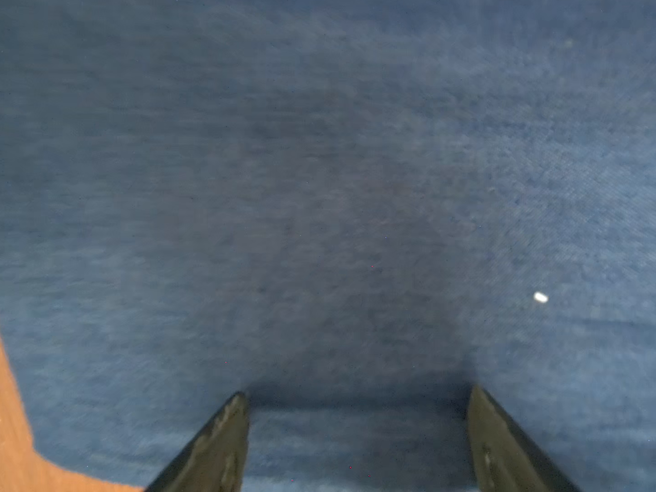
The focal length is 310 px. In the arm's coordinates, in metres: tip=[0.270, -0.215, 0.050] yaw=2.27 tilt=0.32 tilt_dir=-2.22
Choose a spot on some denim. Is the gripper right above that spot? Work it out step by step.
Denim: pixel (355, 183)
Where the gripper would land: (358, 390)
Offset right in the image ~ 0.000 m
Offset up in the image ~ 0.063 m
Image right, in the arm's axes = (cos(yaw), sin(yaw)) = (cos(2.27), sin(2.27)) = (-0.644, 0.765)
Image up, in the arm's axes = (-sin(yaw), cos(yaw)) = (-0.765, -0.644)
Move = offset right * image right + offset up * image up = 0.000 * (-0.644, 0.765) + 0.063 * (-0.765, -0.644) = (-0.048, -0.041) m
Goal = tip + move = (0.270, -0.215) + (-0.048, -0.041) = (0.222, -0.256) m
Distance to move = sqrt((-0.048)**2 + (-0.041)**2) = 0.063 m
Lined up (within 0.02 m)? 0.063 >= 0.02, so no
